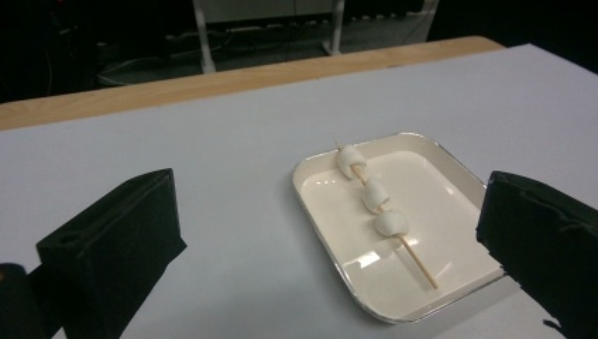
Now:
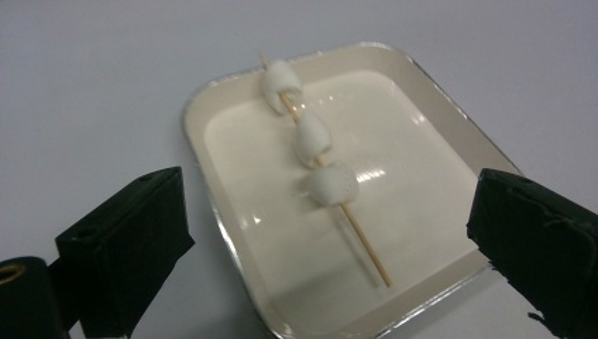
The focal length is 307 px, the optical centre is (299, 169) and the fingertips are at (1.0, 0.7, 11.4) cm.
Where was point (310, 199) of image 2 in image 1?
[376, 233]
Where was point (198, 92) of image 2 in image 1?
[298, 164]
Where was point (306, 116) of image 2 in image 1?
[371, 179]
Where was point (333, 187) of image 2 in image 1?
[393, 223]
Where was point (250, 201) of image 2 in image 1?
[335, 234]
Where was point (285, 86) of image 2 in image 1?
[356, 161]
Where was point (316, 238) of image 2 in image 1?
[382, 258]
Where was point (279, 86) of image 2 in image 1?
[352, 161]
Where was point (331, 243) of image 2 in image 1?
[392, 262]
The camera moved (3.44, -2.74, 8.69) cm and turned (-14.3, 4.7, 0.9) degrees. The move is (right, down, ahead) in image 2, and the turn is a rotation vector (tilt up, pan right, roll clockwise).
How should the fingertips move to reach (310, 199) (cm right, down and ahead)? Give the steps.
Same point in image 1: (376, 233)
Lens distortion: small
With the camera's turn undone = (376, 233) rotated by (14.3, -4.7, -0.9) degrees = (349, 154)
Disparity in y = 154 - 199 = -45 px
Pixels from centre = 154 - 169 = -15 px
Depth = (focal length * move down - pixels from centre * move ahead) / disparity = (307 * (-2.74) - (-15) * 8.69) / (-45) = (-841.18 - (-130.35)) / (-45) = -710.83 / (-45) = 15.8 cm
Right of the camera = (x - centre x) * depth / focal length = (310 - 299) * 15.8 / 307 = 0.6 cm
Down from the camera = (y - centre y) * depth / focal length = (199 - 169) * 15.8 / 307 = 1.5 cm
From the fingertips = (right, down, depth) - fingertips = (0.6, 1.5, 15.8) - (1.0, 0.7, 11.4) = (-0.4, 0.8, 4.4) cm
Is that point where the fingertips would close? no
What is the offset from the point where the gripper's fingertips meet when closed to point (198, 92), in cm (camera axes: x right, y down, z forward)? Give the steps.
Same point in image 1: (298, 164)
Lens distortion: small
With the camera's turn undone = (298, 164) rotated by (14.3, -4.7, -0.9) degrees = (271, 85)
Disparity in x = 271 - 198 = 73 px
Pixels from centre = 271 - 299 = -28 px
Depth = (focal length * move right - pixels from centre * move ahead) / disparity = (307 * 3.44 - (-28) * 8.69) / 73 = (1056.08 - (-243.32)) / 73 = 1299.4 / 73 = 17.8 cm
Right of the camera = (x - centre x) * depth / focal length = (198 - 299) * 17.8 / 307 = -5.9 cm
Down from the camera = (y - centre y) * depth / focal length = (92 - 169) * 17.8 / 307 = -4.5 cm
From the fingertips = (right, down, depth) - fingertips = (-5.9, -4.5, 17.8) - (1.0, 0.7, 11.4) = (-6.9, -5.2, 6.4) cm
Is that point where the fingertips would close? no
